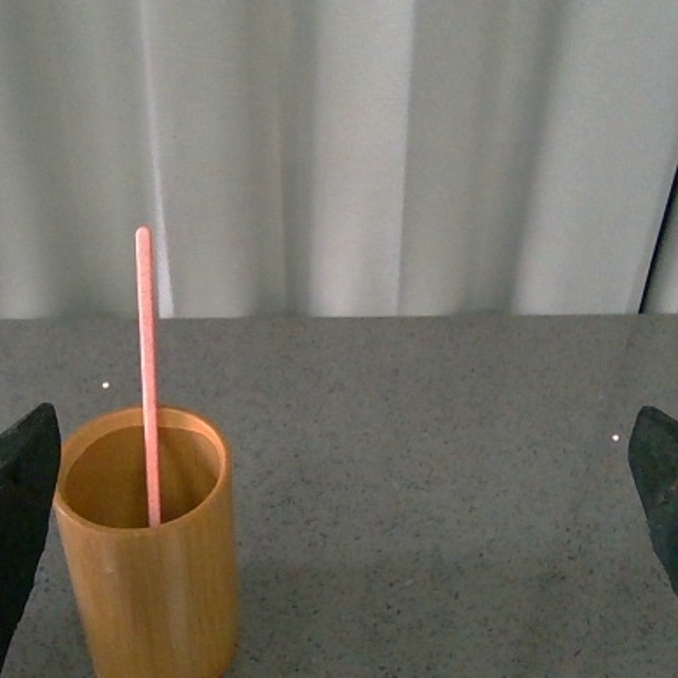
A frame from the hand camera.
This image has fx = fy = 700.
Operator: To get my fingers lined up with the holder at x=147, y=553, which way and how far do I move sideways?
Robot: Around 6.0 centimetres to the left.
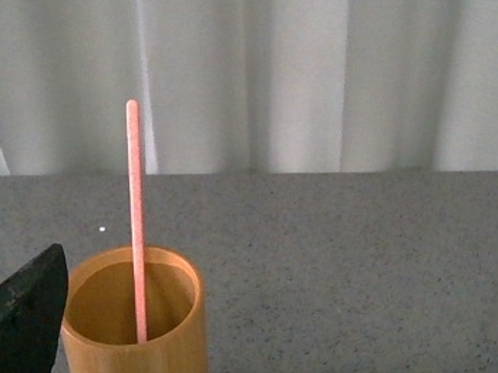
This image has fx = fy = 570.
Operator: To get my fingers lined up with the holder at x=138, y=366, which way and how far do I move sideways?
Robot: Around 6.1 centimetres to the left.
